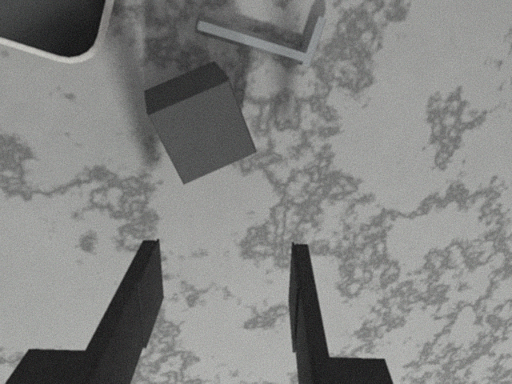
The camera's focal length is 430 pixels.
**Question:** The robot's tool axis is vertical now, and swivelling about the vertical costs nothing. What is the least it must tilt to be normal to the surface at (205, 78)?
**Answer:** 90°.

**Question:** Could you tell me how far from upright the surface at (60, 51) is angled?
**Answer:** 88°.

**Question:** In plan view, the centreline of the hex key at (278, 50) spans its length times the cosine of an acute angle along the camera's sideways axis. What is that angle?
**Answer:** 18°.

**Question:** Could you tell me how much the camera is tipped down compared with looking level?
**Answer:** 58°.

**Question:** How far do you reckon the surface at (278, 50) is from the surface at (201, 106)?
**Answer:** 4cm.

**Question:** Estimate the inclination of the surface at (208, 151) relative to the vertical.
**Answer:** 90°.

